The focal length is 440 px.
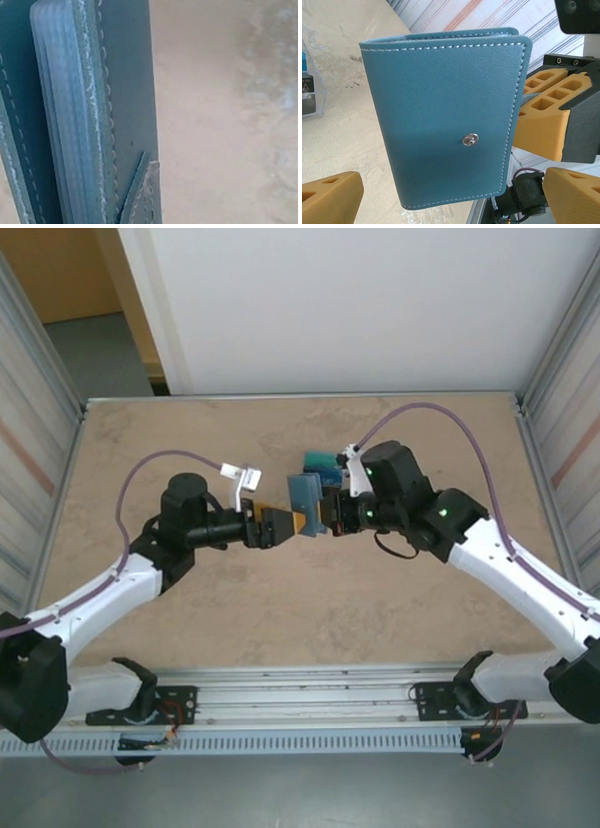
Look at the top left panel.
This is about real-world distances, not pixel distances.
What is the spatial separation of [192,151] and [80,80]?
29.0cm

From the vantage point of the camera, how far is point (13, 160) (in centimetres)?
8.0

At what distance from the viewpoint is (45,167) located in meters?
0.087

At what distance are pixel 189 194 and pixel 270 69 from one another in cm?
11.6

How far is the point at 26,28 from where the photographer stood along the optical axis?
8.0cm

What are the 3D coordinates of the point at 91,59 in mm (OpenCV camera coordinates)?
(-9, -9, 72)

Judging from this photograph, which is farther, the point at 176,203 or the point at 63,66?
the point at 176,203

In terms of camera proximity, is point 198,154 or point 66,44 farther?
point 198,154

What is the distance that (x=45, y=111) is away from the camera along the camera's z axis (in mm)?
85

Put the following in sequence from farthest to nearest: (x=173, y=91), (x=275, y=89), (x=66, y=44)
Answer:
1. (x=173, y=91)
2. (x=275, y=89)
3. (x=66, y=44)

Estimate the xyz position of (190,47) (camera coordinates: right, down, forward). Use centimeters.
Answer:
(3.6, -5.5, 38.8)

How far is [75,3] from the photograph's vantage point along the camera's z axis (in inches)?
2.75

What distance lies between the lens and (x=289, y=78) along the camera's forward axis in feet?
1.130

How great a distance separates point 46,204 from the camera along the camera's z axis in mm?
88

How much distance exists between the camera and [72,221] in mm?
91

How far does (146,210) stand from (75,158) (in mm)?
32

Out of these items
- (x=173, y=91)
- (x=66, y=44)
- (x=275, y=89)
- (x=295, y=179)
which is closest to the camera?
(x=66, y=44)

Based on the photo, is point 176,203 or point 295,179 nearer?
point 295,179

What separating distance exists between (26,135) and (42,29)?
0.020 m

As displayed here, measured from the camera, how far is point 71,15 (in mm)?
72

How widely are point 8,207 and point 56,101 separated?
37.4 centimetres

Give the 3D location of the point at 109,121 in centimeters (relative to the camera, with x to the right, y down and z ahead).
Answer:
(-0.7, 0.2, 8.0)

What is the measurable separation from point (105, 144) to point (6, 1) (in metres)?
0.031
